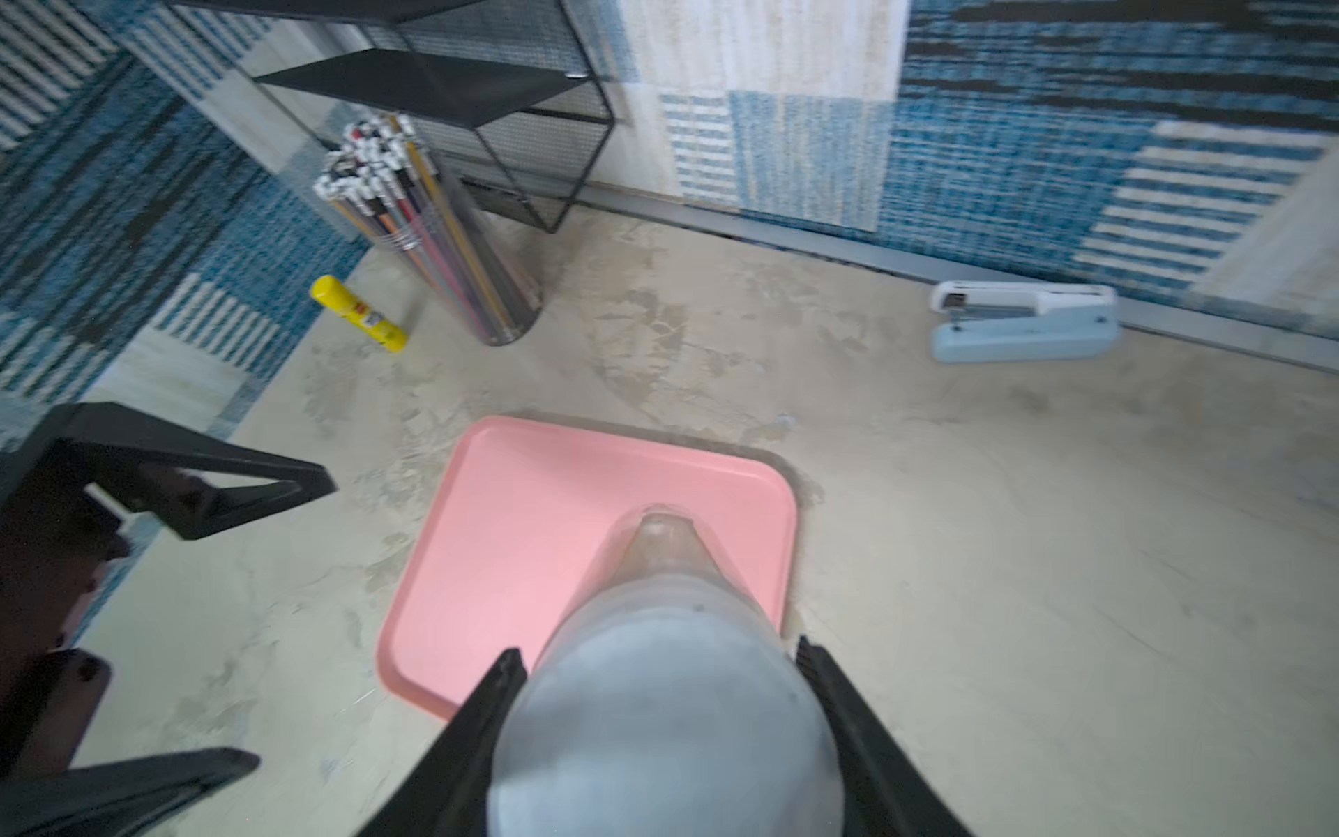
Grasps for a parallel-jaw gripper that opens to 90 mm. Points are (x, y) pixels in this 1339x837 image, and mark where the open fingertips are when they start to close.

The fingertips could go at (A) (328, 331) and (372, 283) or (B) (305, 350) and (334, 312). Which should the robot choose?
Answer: A

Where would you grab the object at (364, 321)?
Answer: [[333, 324], [364, 287]]

